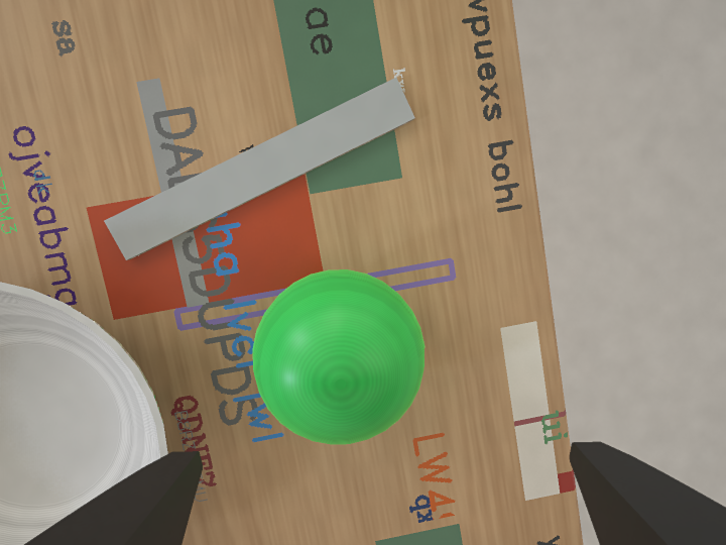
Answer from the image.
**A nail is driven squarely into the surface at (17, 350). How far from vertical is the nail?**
1 degree

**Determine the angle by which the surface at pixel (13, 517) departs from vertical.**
62 degrees

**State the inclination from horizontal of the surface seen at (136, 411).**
37 degrees

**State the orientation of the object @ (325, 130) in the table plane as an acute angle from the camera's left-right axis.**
26 degrees

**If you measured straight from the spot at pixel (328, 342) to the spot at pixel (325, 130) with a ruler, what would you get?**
10.0 cm

